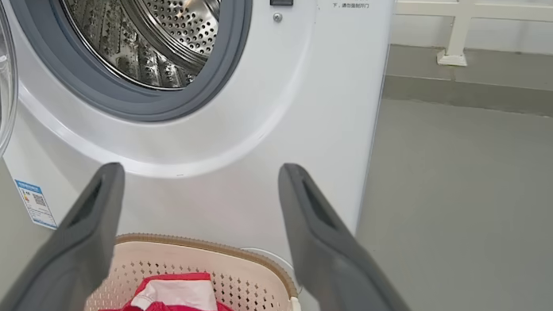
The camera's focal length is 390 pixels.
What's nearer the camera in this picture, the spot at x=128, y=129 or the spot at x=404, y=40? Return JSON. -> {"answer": "spot at x=128, y=129"}
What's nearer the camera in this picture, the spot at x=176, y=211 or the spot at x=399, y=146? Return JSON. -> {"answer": "spot at x=176, y=211"}
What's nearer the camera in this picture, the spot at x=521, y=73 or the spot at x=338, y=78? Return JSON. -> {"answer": "spot at x=338, y=78"}
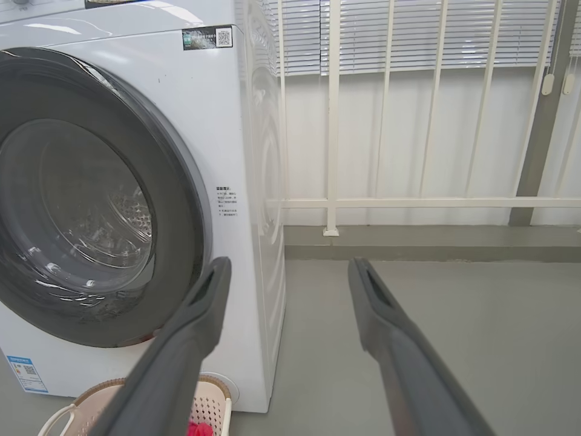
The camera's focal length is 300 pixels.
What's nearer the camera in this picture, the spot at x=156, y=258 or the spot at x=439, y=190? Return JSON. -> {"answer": "spot at x=156, y=258"}
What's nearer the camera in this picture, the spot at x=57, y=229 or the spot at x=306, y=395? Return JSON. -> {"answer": "spot at x=57, y=229"}
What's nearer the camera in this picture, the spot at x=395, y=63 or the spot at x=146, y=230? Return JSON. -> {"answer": "spot at x=146, y=230"}
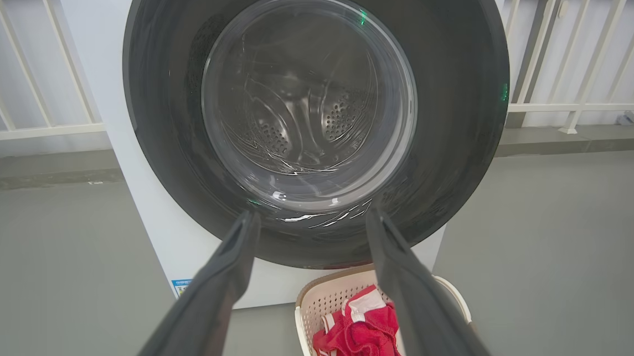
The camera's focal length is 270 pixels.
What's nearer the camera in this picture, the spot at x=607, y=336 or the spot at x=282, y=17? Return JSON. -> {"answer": "spot at x=282, y=17"}
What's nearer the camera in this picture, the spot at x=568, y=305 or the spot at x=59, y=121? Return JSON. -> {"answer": "spot at x=568, y=305"}
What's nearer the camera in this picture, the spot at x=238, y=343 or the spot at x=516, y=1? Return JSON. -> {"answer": "spot at x=238, y=343"}
